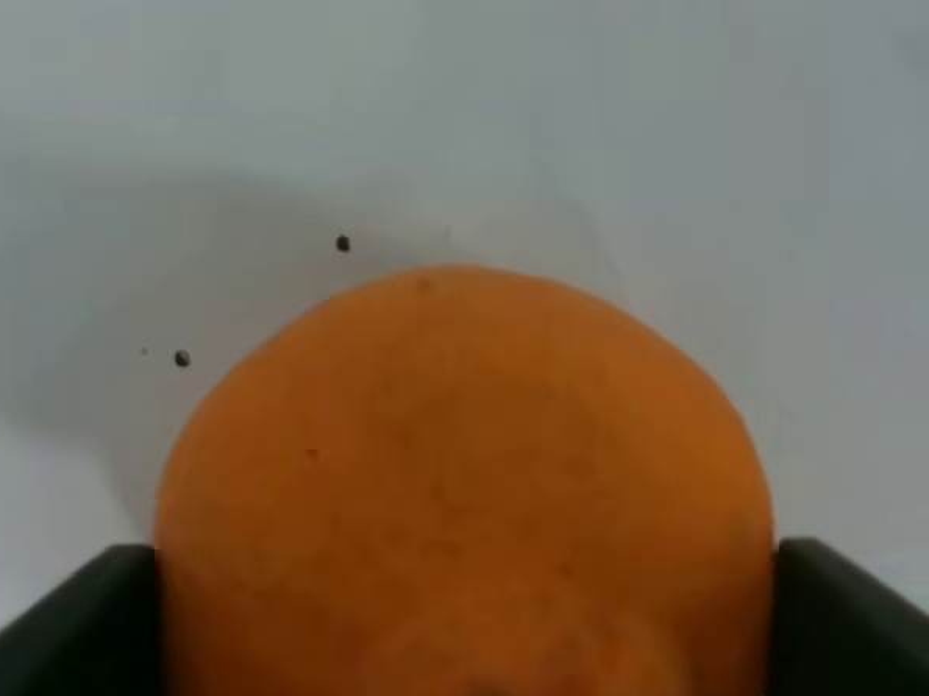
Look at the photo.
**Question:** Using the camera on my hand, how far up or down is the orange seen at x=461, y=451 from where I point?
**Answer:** 0.024m up

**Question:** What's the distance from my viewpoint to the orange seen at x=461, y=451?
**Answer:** about 0.114m

